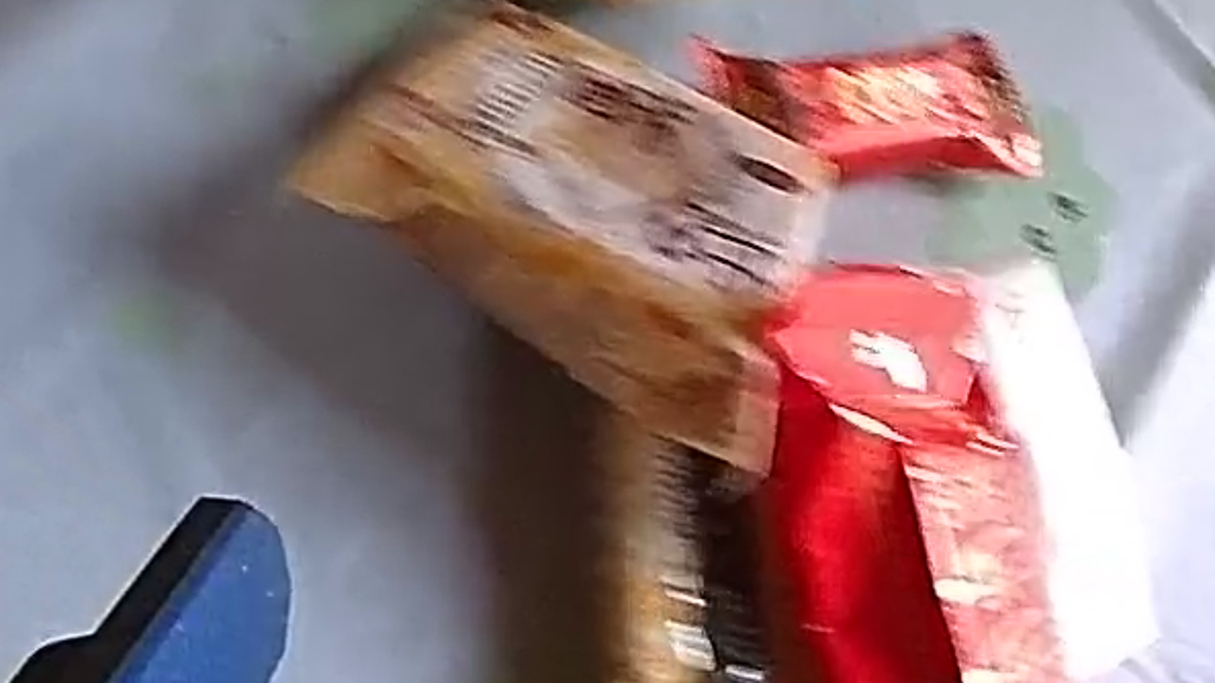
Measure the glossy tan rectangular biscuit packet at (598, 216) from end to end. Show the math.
Real size ≈ 7.0 cm
Endpoints: (366, 88), (770, 312)
Size in the image = √((770 − 366)² + (312 − 88)²) = 462 px
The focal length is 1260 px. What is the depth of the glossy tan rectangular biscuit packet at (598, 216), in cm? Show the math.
Distance from the camera = focal length × real size / size in the image = 1260 × 7.0 / 462 = 19.1 cm
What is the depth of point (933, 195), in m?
0.27
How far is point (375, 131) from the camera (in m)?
0.18
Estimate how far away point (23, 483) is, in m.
0.15
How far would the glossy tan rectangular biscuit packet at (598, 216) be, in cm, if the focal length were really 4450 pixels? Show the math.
Distance from the camera = focal length × real size / size in the image = 4450 × 7.0 / 462 = 67.4 cm
